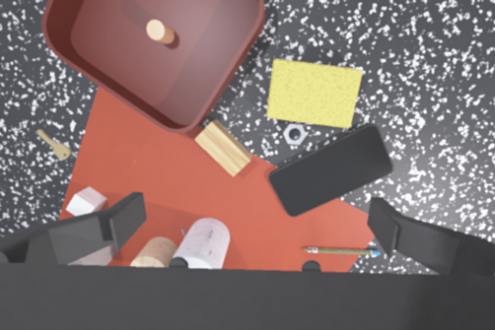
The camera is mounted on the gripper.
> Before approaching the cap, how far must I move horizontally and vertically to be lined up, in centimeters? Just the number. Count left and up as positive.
(11.6, 10.6)
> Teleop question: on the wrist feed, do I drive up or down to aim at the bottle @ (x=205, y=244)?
down
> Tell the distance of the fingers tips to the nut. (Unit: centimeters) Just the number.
24.1
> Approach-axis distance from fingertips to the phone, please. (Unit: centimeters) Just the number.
23.8
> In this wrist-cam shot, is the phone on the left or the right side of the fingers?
right
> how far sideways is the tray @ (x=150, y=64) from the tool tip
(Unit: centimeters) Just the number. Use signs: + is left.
14.5
